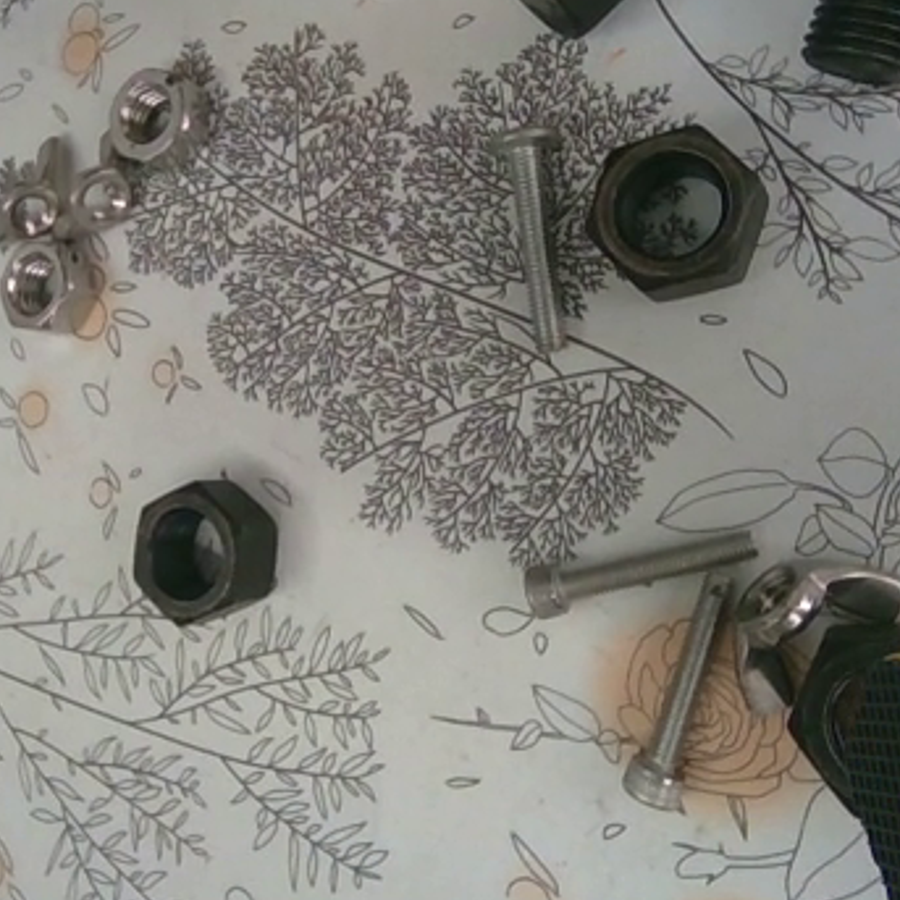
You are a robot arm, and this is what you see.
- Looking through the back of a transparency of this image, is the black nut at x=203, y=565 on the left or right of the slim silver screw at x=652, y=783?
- Right.
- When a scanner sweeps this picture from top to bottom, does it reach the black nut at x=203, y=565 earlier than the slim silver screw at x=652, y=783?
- Yes.
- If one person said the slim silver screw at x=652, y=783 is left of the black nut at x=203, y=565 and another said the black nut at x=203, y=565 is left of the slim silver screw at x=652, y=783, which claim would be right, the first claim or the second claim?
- The second claim.
